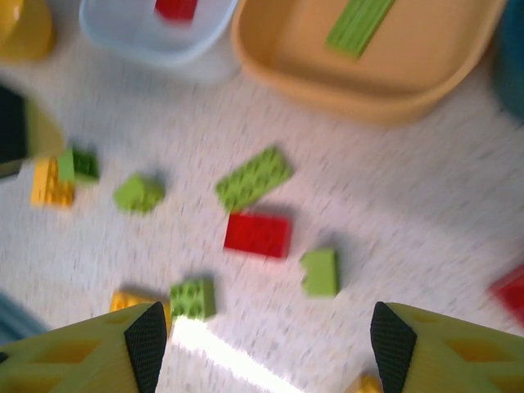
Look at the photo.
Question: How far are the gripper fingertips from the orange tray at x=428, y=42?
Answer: I'd put it at 9.9 in.

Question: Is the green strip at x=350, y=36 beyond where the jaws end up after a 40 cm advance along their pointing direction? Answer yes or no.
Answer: No

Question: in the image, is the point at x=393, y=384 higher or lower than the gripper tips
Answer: The point at x=393, y=384 is lower in the image.

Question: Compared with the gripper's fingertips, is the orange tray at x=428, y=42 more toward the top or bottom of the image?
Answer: The orange tray at x=428, y=42 is nearer the top of the image than the gripper's fingertips.

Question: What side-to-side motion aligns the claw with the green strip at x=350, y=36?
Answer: Should be 2.7 in right.

